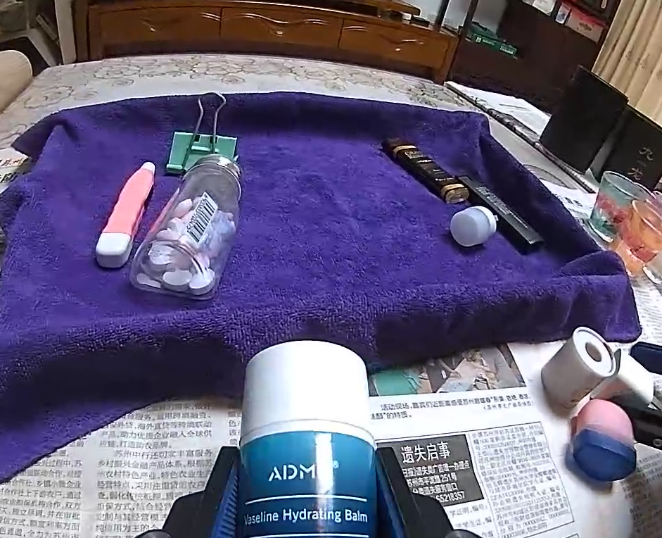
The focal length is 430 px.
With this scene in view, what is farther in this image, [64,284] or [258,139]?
[258,139]

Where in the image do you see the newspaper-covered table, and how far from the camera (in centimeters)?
[32, 530], 10.0 centimeters

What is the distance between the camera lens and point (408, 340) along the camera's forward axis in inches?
6.91

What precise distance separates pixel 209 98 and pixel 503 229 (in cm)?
22.2

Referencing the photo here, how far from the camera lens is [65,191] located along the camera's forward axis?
19.8 centimetres

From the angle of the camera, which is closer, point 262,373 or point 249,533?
point 249,533

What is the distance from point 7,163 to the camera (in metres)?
0.254

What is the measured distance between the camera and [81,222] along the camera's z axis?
0.200 m

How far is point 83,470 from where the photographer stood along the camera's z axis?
12.2 centimetres

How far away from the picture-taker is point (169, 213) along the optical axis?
174 mm

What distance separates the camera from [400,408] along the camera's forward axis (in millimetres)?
171

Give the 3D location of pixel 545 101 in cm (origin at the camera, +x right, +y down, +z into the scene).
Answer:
(136.8, -113.7, 240.8)

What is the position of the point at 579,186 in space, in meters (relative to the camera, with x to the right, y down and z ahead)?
(0.278, -0.104, 0.428)

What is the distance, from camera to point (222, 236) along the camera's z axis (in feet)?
0.633

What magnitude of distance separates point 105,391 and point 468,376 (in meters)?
0.157

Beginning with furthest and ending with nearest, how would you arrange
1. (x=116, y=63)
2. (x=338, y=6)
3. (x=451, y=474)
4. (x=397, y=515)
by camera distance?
(x=338, y=6)
(x=116, y=63)
(x=451, y=474)
(x=397, y=515)

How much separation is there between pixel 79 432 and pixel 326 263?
0.141 metres

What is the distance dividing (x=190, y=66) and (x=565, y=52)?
103.55 inches
